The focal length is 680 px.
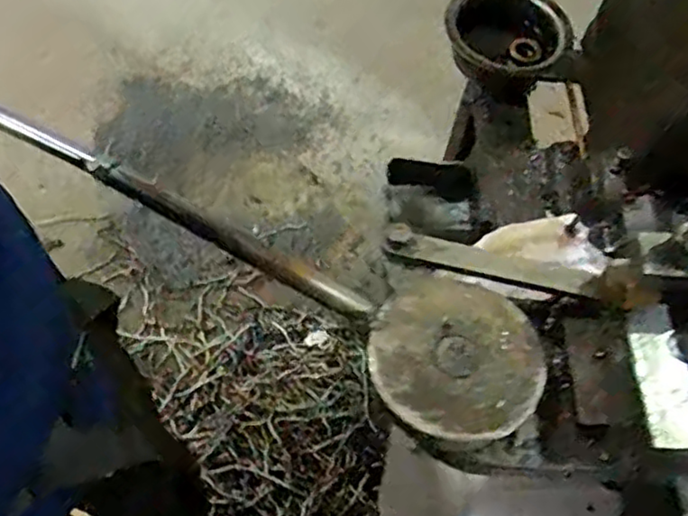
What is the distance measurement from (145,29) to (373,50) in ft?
2.024

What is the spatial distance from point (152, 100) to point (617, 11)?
130.2cm

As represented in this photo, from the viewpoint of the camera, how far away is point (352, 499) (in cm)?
112.0

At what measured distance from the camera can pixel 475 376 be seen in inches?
15.39

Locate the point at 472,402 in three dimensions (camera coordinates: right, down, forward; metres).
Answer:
(0.072, 0.081, 0.379)

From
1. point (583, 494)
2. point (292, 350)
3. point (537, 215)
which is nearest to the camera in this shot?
point (583, 494)

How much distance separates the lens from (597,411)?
15.61 inches

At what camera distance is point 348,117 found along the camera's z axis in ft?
5.469

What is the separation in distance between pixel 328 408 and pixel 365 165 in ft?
2.128

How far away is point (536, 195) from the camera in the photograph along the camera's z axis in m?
0.679

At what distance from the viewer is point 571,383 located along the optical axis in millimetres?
417

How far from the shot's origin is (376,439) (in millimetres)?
1164

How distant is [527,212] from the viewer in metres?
0.662

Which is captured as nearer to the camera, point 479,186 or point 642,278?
point 642,278

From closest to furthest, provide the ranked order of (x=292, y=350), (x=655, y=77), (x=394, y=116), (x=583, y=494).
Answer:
(x=583, y=494)
(x=655, y=77)
(x=292, y=350)
(x=394, y=116)

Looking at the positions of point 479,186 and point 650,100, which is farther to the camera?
point 479,186

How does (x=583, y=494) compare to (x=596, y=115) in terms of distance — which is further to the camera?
(x=596, y=115)

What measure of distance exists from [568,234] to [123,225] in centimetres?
106.0

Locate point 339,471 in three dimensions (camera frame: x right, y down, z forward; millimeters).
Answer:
(-7, 354, 1130)

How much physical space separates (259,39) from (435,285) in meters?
1.430

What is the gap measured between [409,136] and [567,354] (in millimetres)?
1243

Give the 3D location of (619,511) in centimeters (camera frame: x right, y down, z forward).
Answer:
(19.8, 18.3, 49.0)

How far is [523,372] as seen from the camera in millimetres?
390
